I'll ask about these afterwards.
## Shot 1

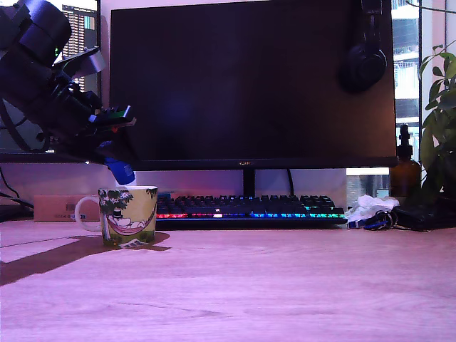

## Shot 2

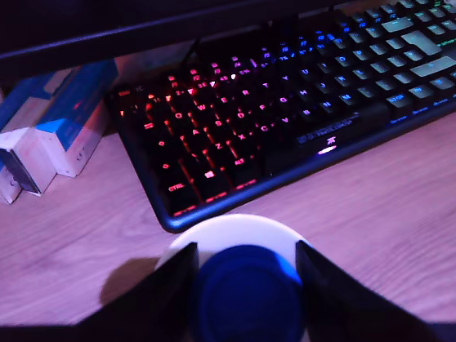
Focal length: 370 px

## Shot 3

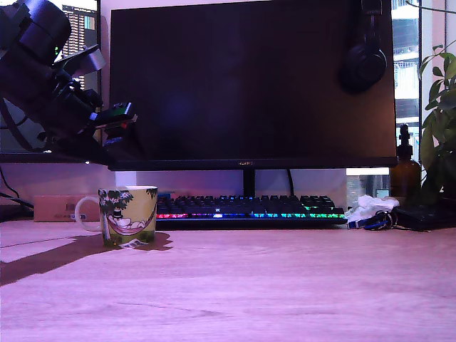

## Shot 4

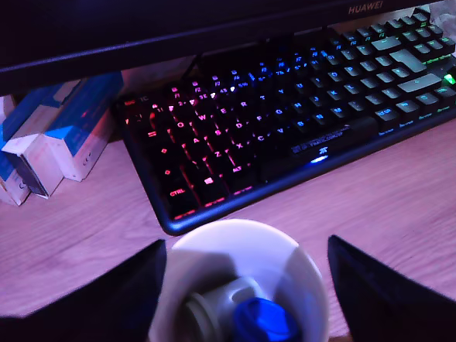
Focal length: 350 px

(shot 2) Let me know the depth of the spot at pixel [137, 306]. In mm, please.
From the lens, the spot at pixel [137, 306] is about 84 mm away.
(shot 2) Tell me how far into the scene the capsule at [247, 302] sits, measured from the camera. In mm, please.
The estimated depth of the capsule at [247, 302] from the camera is 102 mm.
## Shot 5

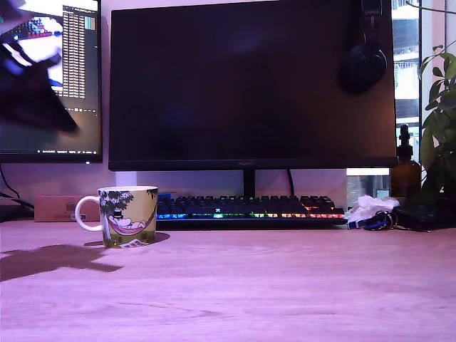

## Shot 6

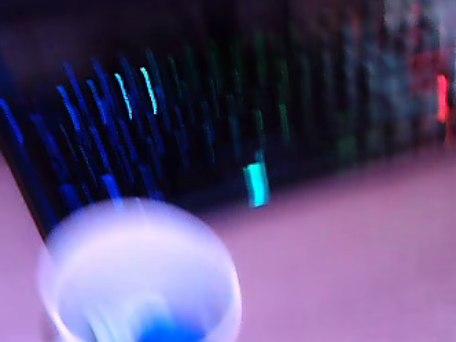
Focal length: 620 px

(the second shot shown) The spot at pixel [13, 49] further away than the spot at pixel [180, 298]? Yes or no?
yes
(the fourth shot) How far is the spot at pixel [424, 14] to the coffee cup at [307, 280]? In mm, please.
The real-world distance between the spot at pixel [424, 14] and the coffee cup at [307, 280] is approximately 408 mm.
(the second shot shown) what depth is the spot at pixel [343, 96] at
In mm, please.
The spot at pixel [343, 96] has a depth from the camera of 294 mm.
